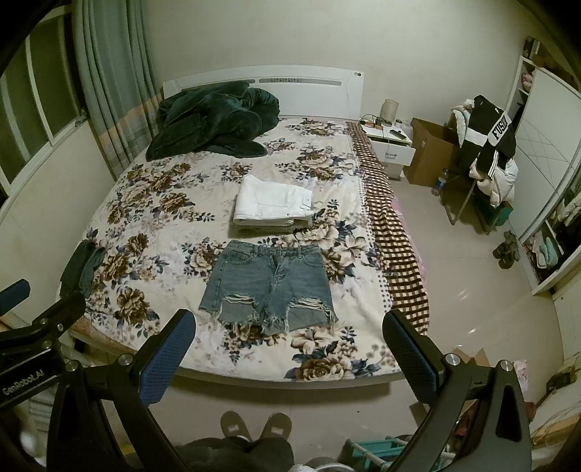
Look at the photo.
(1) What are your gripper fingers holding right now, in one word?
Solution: Nothing
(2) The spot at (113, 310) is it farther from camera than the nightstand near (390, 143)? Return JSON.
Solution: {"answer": false}
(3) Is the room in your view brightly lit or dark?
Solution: Brightly lit
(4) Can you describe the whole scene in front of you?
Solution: I'm looking down at a bedroom with a large bed covered by a floral sheet, with denim shorts, a folded white cloth and a dark green blanket on it. A small white nightstand and a cardboard box are beside the bed, and a chair piled with clothes stands near an open closet. A curtained window is on the left, and a person's feet in slippers are visible at the bottom.
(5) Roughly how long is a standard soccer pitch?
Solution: About 105 metres
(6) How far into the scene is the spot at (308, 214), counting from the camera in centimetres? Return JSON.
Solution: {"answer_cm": 88.0}
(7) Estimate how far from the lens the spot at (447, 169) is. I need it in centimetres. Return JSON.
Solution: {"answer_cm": 169.1}
